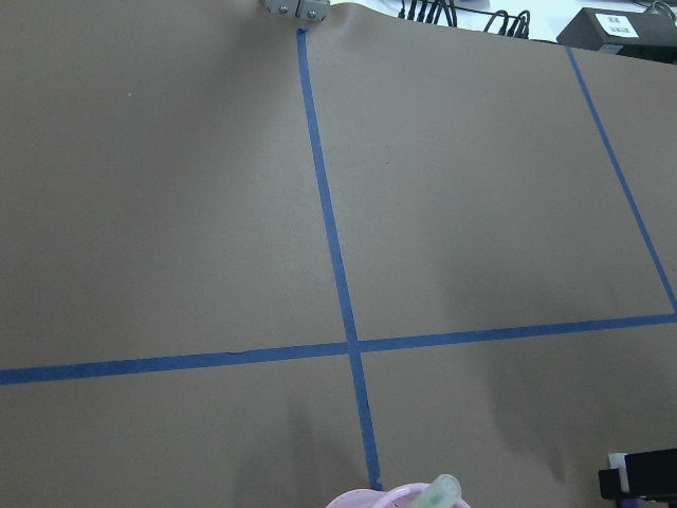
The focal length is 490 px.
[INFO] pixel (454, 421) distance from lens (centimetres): 42
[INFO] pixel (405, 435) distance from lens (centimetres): 40
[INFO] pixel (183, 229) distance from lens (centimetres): 41
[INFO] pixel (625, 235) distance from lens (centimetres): 58
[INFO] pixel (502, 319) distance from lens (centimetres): 47
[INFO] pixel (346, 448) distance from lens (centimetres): 38
